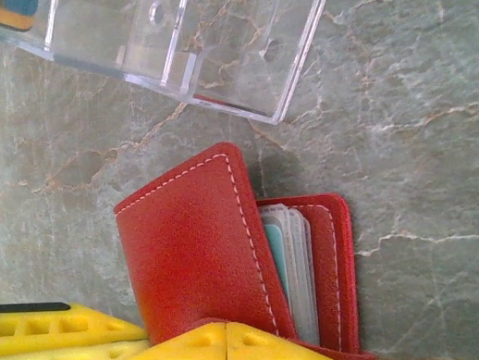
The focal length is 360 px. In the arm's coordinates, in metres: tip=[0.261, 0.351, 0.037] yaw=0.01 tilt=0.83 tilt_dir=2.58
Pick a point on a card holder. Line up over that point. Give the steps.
Card holder: at (200, 258)
Going straight down, the gripper lands at: (277, 319)
Error right in the picture ≈ -0.013 m
Error up in the picture ≈ 0.020 m
Picture right, in the arm's axes = (cos(yaw), sin(yaw)) = (cos(0.01), sin(0.01)) = (1.000, 0.010)
Picture up, in the arm's axes = (-sin(yaw), cos(yaw)) = (-0.010, 1.000)
Move = error right * picture right + error up * picture up = -0.013 * (1.000, 0.010) + 0.020 * (-0.010, 1.000) = (-0.013, 0.020) m
Target = tip + move = (0.261, 0.351) + (-0.013, 0.020) = (0.248, 0.371) m
Length of the move = sqrt((-0.013)^2 + 0.020^2) = 0.024 m
Lined up to begin with (within 0.02 m)? 0.024 >= 0.02, so no
